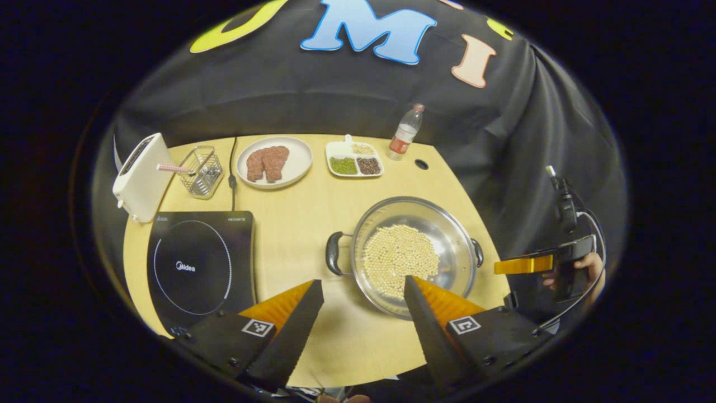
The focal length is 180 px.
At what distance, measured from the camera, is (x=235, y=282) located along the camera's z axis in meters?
0.209

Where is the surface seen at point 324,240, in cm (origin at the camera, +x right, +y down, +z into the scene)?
(-6.9, 8.3, 35.1)

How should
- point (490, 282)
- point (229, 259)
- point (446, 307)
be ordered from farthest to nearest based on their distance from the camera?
point (490, 282), point (229, 259), point (446, 307)

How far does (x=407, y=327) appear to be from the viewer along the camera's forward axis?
265 mm

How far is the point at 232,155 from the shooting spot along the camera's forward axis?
0.435 m

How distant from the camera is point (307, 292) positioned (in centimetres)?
11.7

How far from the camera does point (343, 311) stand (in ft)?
0.881

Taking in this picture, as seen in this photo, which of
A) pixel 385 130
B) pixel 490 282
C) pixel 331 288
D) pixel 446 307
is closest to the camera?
pixel 446 307

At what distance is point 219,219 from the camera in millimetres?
263

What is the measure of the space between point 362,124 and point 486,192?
735 millimetres

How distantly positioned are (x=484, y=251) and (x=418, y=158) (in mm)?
441

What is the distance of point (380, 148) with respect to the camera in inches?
23.81

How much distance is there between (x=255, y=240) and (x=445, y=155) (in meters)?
0.875

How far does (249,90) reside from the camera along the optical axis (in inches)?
13.81

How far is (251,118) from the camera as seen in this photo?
0.448 meters

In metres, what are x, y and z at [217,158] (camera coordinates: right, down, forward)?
(-0.353, -0.133, 0.327)

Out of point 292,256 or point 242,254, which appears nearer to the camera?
point 242,254

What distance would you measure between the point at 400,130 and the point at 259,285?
58.3 cm

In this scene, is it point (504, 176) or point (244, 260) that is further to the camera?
point (504, 176)

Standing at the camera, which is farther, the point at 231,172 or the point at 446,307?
the point at 231,172

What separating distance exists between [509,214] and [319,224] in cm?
79.1

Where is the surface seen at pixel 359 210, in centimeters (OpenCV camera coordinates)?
(0.3, 1.3, 42.0)

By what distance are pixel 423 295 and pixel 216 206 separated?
0.442 meters
